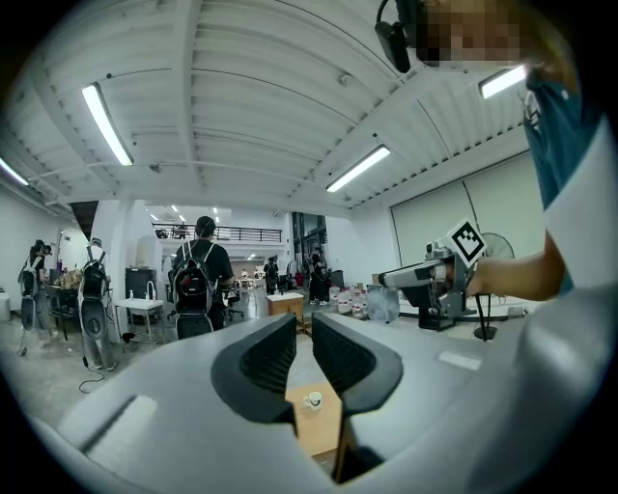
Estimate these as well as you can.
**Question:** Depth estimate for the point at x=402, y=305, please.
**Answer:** about 2951 millimetres

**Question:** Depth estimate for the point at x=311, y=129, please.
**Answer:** about 1545 millimetres

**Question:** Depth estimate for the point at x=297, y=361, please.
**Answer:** about 1692 millimetres

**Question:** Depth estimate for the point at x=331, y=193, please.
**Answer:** about 3249 millimetres

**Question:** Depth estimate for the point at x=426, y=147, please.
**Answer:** about 1703 millimetres

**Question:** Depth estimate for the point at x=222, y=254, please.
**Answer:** about 1246 millimetres

